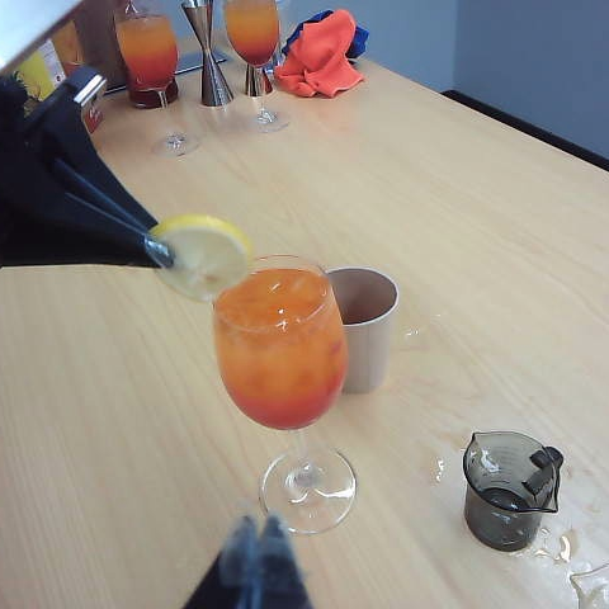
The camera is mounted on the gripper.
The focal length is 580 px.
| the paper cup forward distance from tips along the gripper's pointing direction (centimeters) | 36.9 |
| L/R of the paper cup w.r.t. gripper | right |
